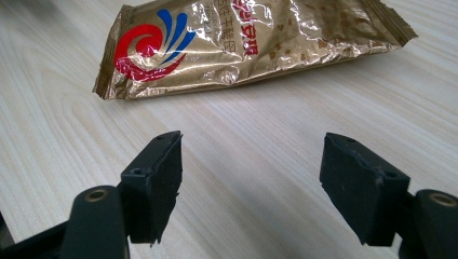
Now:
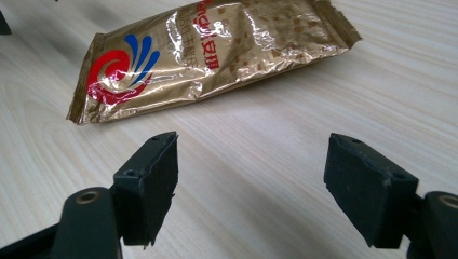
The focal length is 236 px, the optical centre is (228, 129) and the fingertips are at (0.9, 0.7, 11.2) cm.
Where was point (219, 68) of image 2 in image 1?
[258, 54]
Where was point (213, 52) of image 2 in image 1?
[252, 37]
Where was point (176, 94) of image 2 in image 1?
[210, 77]
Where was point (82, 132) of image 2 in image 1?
[105, 107]
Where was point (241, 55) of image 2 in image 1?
[283, 43]
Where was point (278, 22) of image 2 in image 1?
[324, 12]
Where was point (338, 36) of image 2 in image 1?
[389, 33]
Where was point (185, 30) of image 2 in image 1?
[223, 11]
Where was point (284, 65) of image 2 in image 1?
[330, 57]
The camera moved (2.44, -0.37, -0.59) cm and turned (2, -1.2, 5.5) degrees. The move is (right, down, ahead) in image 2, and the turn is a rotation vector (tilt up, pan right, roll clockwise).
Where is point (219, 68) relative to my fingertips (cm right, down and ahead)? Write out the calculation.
In image 1: (258, 54)
Lens distortion: small
Corrected for the turn = (258, 54) rotated by (-2, 1.2, -5.5) degrees = (256, 60)
Disparity in x = 256 − 219 = 37 px
Pixels from centre = 256 − 228 = 28 px
Depth = (focal length × move right − pixels from centre × move ahead) ÷ disparity = (236 × 2.44 − 28 × (-0.59)) ÷ 37 = (575.84 − (-16.52)) ÷ 37 = 592.36 ÷ 37 = 16.0 cm
Right of the camera = (x − centre x) × depth ÷ focal length = (219 − 228) × 16.0 ÷ 236 = -0.6 cm
Down from the camera = (y − centre y) × depth ÷ focal length = (68 − 129) × 16.0 ÷ 236 = -4.1 cm
Offset = (right, down, depth) − fingertips = (-0.6, -4.1, 16.0) − (0.9, 0.7, 11.2) = (-1.5, -4.8, 4.8) cm
Between the fingers? no
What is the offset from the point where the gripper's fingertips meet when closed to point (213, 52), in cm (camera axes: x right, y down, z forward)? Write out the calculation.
In image 1: (252, 37)
Lens distortion: small
Corrected for the turn = (252, 37) rotated by (-2, 1.2, -5.5) degrees = (248, 44)
Disparity in x = 248 − 213 = 35 px
Pixels from centre = 248 − 228 = 20 px
Depth = (focal length × move right − pixels from centre × move ahead) ÷ disparity = (236 × 2.44 − 20 × (-0.59)) ÷ 35 = (575.84 − (-11.8)) ÷ 35 = 587.64 ÷ 35 = 16.8 cm
Right of the camera = (x − centre x) × depth ÷ focal length = (213 − 228) × 16.8 ÷ 236 = -1.1 cm
Down from the camera = (y − centre y) × depth ÷ focal length = (52 − 129) × 16.8 ÷ 236 = -5.5 cm
Offset = (right, down, depth) − fingertips = (-1.1, -5.5, 16.8) − (0.9, 0.7, 11.2) = (-2.0, -6.2, 5.6) cm
Between the fingers? no
